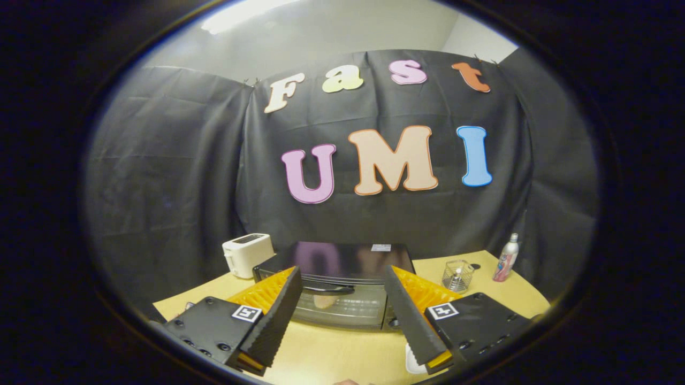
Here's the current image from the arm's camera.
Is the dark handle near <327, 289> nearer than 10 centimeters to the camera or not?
no

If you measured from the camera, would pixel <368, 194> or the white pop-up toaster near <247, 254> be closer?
white pop-up toaster near <247, 254>

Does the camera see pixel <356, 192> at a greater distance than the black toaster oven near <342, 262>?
yes

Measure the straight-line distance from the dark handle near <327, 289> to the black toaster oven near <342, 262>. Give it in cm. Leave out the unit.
10.2

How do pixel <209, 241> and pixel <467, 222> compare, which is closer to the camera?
pixel <467, 222>

